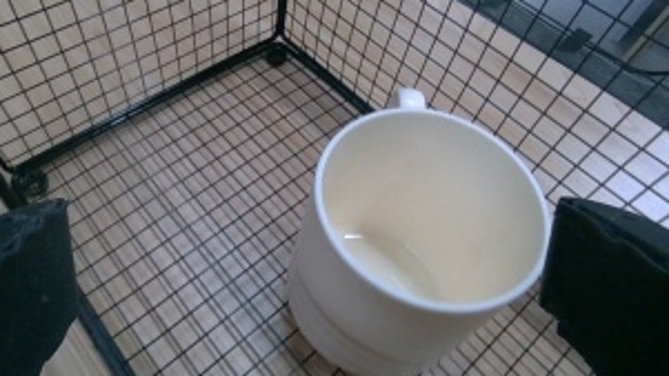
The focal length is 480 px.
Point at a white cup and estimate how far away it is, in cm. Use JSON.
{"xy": [416, 241], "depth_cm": 23.9}
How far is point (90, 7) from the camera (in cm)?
35.7
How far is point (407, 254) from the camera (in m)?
0.24
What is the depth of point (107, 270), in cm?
24.3
